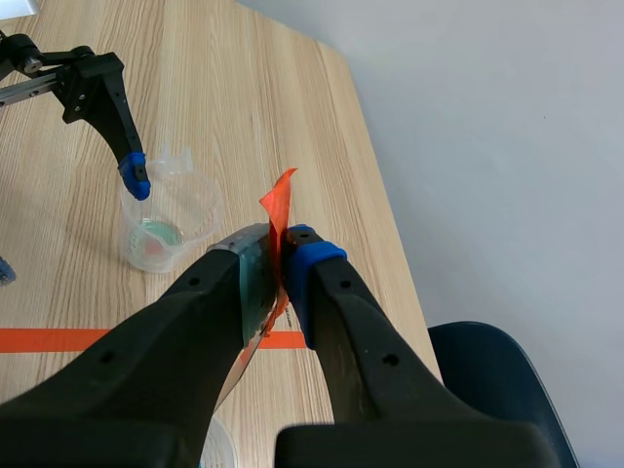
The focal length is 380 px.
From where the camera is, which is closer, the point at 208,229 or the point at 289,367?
the point at 208,229

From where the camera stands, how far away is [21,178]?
373 mm

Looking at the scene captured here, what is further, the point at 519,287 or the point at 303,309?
the point at 519,287

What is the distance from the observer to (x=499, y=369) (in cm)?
54.1

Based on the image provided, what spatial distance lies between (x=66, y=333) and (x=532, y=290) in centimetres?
112.5

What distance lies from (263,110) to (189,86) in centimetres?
12.1

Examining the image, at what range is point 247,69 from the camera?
655 millimetres

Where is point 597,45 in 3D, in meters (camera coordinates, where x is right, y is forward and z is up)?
(0.504, 0.679, 0.337)

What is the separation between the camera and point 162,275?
402mm

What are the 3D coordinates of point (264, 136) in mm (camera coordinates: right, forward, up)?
(-83, 598, 150)

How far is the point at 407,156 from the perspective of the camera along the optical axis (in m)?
0.968

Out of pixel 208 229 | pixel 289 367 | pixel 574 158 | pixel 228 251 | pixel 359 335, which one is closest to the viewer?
pixel 359 335

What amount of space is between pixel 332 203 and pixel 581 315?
906 millimetres

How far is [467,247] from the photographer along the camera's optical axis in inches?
42.20

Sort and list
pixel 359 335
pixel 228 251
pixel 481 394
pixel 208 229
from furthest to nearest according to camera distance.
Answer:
pixel 481 394, pixel 208 229, pixel 228 251, pixel 359 335

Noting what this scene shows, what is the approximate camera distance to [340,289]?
89 mm

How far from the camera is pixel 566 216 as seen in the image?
2.966ft

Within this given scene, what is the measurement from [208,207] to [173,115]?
175mm

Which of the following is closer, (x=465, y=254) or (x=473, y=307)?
(x=465, y=254)

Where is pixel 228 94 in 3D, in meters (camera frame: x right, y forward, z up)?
(-0.140, 0.599, 0.217)

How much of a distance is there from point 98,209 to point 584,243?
1.035 metres

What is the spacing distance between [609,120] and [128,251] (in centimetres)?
88.1

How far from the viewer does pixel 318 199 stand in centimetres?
59.1
